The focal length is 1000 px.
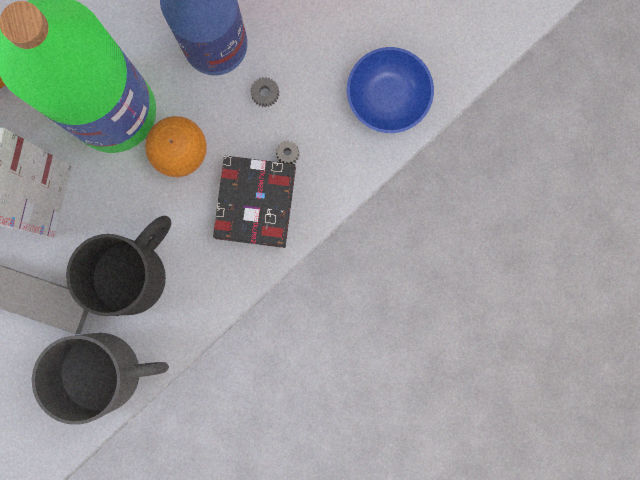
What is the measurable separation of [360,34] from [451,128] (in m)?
0.761

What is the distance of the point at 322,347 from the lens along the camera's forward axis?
1.723 metres

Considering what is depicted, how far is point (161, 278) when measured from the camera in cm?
96.9

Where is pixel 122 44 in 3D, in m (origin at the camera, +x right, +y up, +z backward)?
(-0.200, 0.198, -1.011)

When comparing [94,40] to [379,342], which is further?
[379,342]

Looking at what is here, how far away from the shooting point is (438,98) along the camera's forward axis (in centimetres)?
100.8

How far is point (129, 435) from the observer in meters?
1.713

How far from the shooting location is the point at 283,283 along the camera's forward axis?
173.0cm

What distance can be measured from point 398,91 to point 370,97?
0.029m

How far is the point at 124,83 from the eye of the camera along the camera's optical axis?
847mm

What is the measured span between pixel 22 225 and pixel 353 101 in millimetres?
338

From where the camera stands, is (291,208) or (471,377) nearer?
(291,208)

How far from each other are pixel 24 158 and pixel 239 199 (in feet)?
0.700

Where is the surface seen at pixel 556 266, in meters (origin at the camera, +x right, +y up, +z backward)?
(0.411, -0.046, -1.733)

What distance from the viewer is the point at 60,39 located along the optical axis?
0.729 metres

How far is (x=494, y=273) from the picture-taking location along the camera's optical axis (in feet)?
5.682
